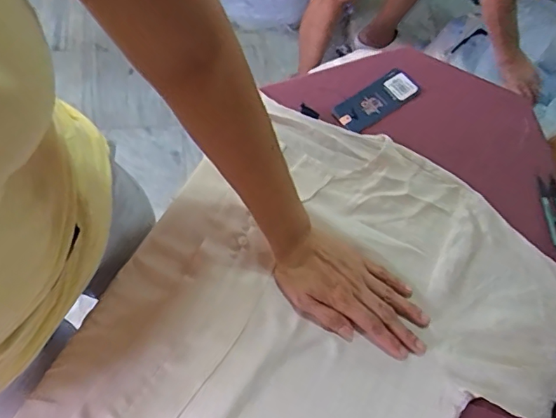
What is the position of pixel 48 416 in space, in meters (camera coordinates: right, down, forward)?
(-0.223, 0.202, 0.476)

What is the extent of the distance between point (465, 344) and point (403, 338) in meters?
0.067

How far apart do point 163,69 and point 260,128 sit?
0.098 meters

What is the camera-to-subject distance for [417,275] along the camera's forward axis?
54.1 centimetres

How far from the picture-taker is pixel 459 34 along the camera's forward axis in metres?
1.335

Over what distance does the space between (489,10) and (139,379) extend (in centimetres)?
117.6

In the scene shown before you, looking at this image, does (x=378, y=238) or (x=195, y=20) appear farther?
(x=378, y=238)

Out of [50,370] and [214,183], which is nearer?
[50,370]

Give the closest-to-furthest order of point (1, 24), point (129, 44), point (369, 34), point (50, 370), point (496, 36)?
1. point (1, 24)
2. point (129, 44)
3. point (50, 370)
4. point (496, 36)
5. point (369, 34)

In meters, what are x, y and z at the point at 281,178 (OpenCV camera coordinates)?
(0.003, -0.029, 0.464)

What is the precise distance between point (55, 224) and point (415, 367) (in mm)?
368

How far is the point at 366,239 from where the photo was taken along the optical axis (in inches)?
21.95

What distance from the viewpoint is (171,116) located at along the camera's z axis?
148.6 cm

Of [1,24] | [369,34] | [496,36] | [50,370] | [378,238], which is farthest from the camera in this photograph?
[369,34]

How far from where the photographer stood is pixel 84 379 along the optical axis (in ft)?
1.608

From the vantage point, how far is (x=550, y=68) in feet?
4.392

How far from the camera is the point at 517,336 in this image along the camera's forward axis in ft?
1.694

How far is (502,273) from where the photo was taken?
55.0 cm

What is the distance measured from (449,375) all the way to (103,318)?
1.186 feet

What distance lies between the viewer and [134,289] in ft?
1.728

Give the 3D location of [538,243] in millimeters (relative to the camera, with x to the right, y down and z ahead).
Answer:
(304, 40, 571)

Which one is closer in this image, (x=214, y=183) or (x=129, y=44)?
(x=129, y=44)

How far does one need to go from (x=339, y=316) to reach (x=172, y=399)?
0.612 ft
